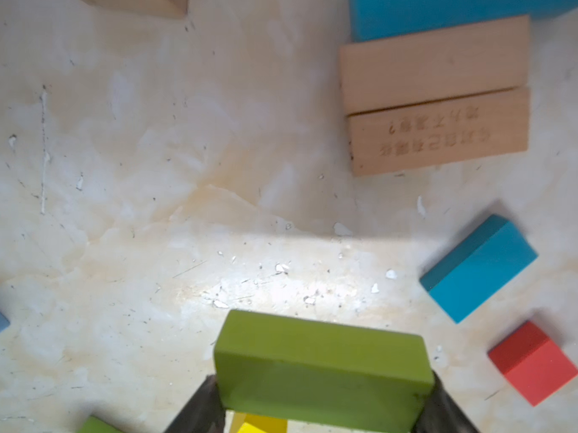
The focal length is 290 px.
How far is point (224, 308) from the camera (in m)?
0.159
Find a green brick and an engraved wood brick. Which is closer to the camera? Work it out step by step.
Green brick: at (296, 369), depth ≈ 7.8 cm
Engraved wood brick: at (477, 126), depth ≈ 12.0 cm
Compare the depths: 7.8 < 12.0
Answer: green brick
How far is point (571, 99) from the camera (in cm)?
13.1
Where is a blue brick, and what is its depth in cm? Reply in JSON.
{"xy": [494, 253], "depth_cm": 13.6}
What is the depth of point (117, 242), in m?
0.150
